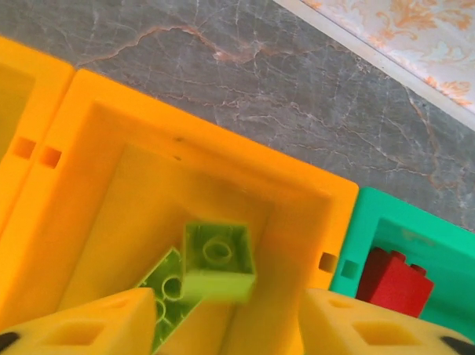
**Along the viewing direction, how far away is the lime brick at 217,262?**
163 millimetres

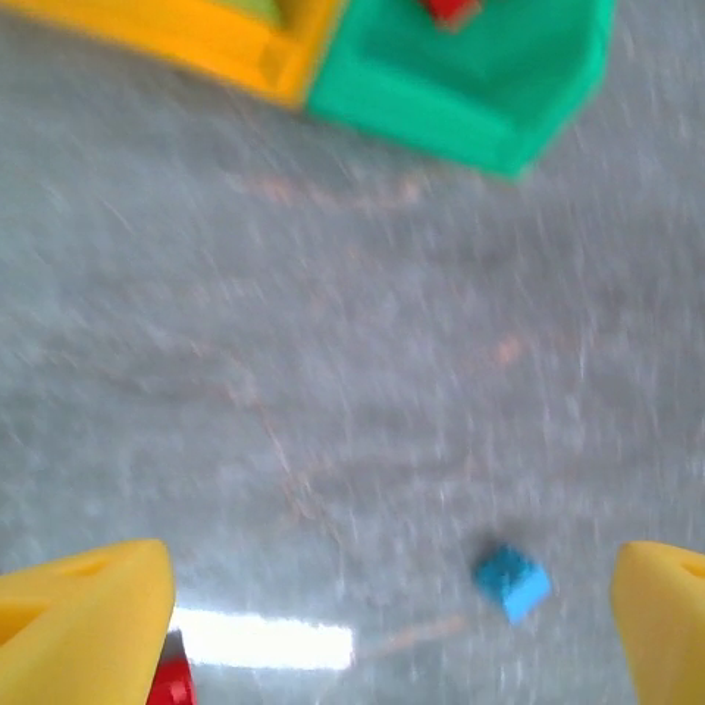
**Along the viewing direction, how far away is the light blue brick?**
331 millimetres

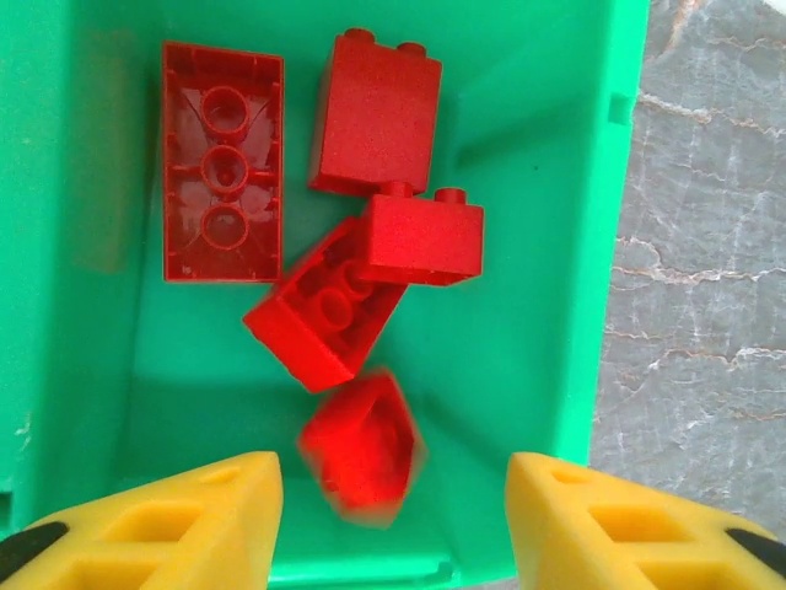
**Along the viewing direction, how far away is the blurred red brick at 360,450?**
128 millimetres

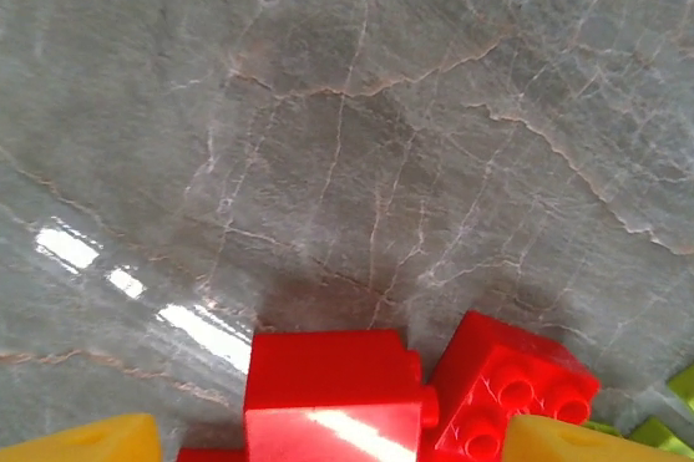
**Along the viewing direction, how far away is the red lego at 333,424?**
104 millimetres

